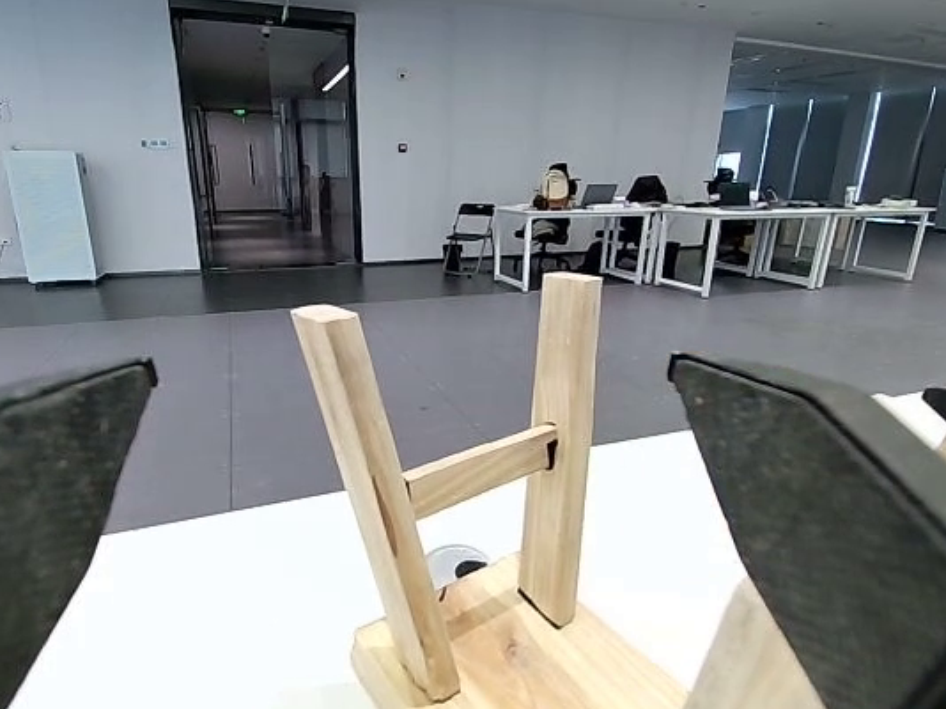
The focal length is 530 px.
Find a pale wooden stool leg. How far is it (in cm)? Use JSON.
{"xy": [330, 332], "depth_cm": 22.6}
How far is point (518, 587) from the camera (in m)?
0.37
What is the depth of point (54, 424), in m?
0.08
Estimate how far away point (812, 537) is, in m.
0.07
